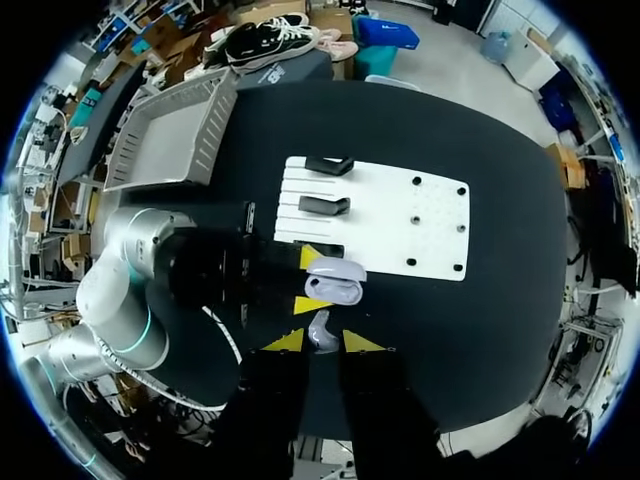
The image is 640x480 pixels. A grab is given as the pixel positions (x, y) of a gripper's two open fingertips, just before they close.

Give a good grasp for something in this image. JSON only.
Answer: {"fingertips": [[323, 223], [326, 194]]}

